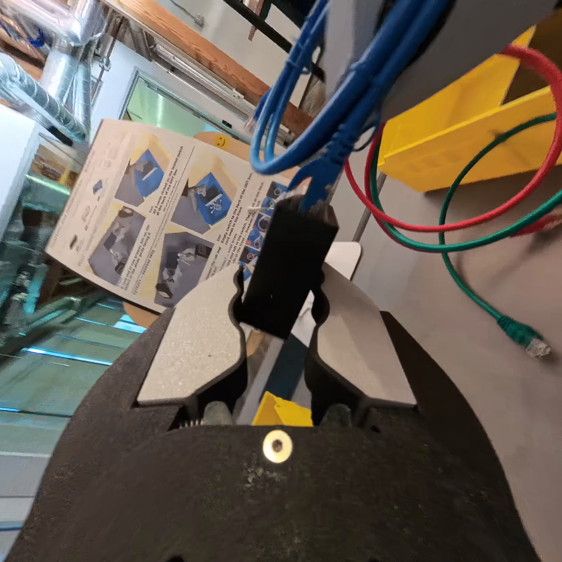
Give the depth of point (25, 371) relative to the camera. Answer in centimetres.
371.2 centimetres
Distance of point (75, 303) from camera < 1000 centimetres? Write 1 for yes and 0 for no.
1
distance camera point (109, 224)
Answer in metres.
0.399 metres
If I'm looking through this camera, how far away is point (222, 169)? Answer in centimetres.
38.2 centimetres
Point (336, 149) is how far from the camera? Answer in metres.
0.080 metres
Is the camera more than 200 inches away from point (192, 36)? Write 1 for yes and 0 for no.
0
